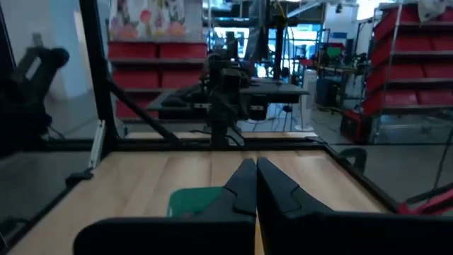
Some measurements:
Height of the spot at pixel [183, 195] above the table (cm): 4.7
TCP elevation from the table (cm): 26.3
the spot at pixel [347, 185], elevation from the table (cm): 0.0
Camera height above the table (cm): 31.5
